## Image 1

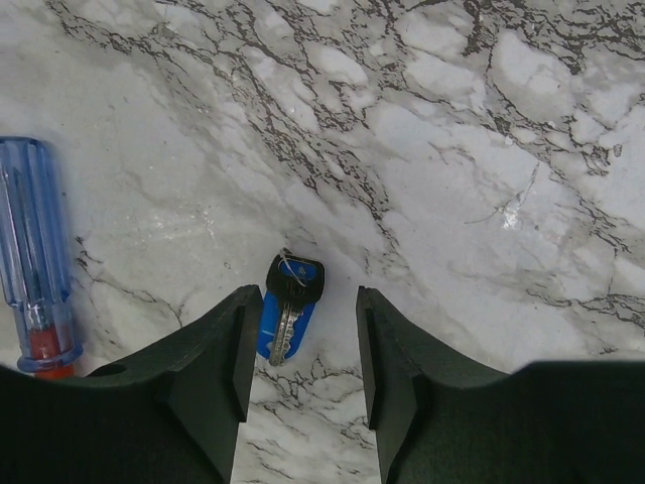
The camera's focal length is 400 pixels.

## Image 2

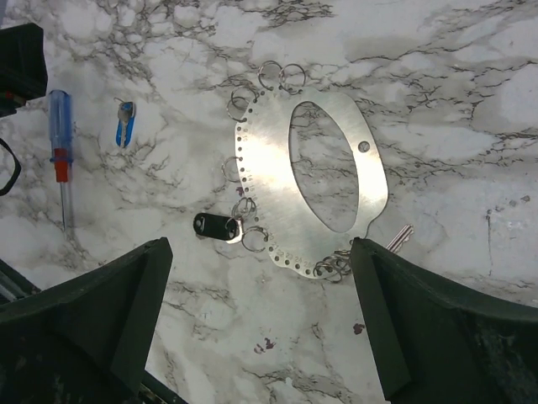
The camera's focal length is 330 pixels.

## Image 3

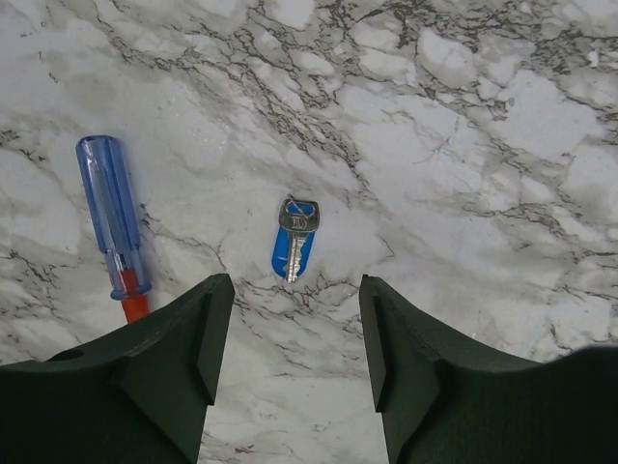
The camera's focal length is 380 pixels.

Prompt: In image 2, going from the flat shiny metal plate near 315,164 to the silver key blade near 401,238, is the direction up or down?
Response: down

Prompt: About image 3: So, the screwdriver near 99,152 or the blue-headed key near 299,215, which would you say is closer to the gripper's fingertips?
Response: the blue-headed key

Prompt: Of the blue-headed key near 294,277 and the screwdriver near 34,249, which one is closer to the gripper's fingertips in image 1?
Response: the blue-headed key

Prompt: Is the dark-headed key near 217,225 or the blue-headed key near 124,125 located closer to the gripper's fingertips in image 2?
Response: the dark-headed key

